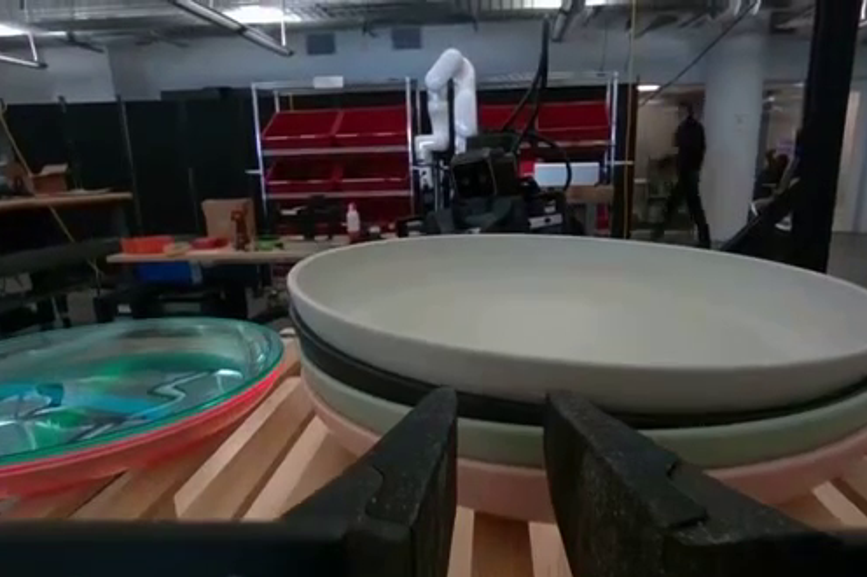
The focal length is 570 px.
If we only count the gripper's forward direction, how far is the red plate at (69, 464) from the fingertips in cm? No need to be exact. 4 cm
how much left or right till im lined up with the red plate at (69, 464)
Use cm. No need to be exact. left: 13 cm
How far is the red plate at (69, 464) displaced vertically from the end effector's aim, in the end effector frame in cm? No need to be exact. down: 4 cm
